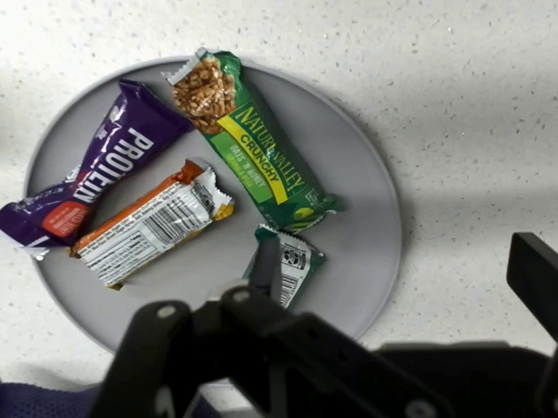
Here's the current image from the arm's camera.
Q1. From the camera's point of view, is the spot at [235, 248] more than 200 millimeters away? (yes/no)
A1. Yes

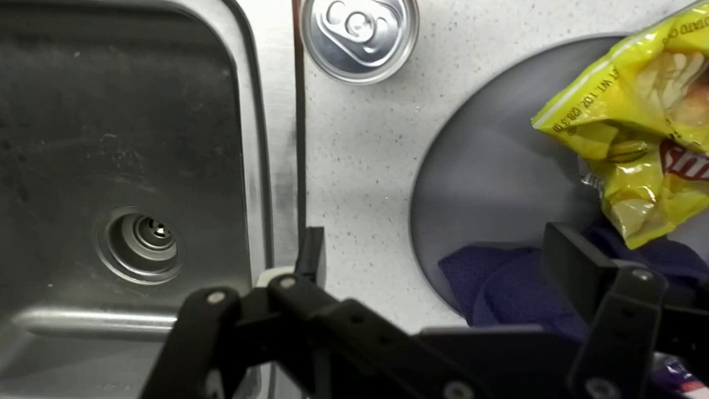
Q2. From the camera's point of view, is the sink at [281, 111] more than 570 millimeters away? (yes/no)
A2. No

